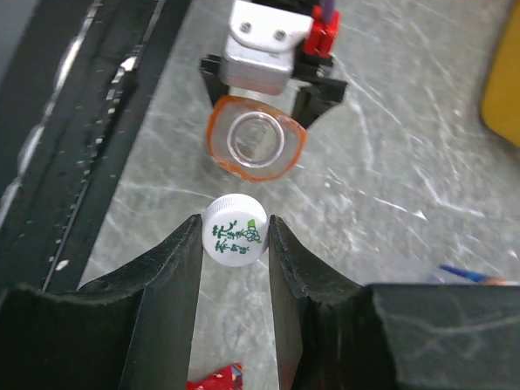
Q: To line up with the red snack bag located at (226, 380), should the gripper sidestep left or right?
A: left
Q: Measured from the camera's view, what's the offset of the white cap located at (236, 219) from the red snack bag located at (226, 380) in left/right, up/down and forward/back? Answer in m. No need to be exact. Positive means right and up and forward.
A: (0.02, 0.23, -0.27)
